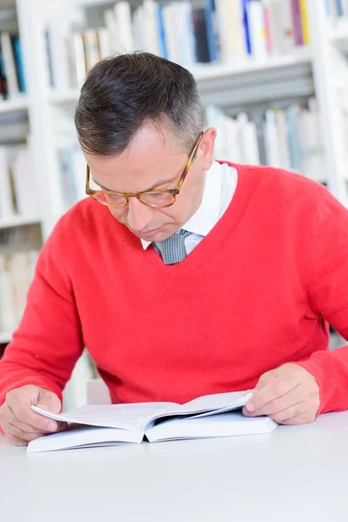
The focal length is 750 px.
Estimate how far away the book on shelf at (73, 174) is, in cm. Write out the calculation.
Edges: (67, 146), (73, 205)
Real size ≈ 19.9 cm
Apparent size = √((73 − 67)² + (205 − 146)²) = 59 px
Distance = focal length × real size / apparent size = 750 × 19.9 / 59 = 253.0 cm
